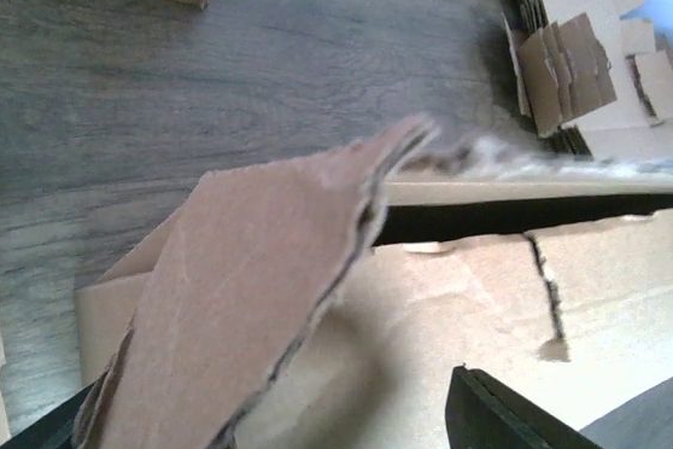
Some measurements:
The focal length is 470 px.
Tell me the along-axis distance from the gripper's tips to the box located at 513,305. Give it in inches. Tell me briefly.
Roughly 1.5 inches ahead of the tips.
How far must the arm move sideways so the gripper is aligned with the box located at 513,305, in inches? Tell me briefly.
It comes to 2.4 inches right.
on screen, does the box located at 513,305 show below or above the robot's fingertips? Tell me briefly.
In the picture, the box located at 513,305 is above the robot's fingertips.
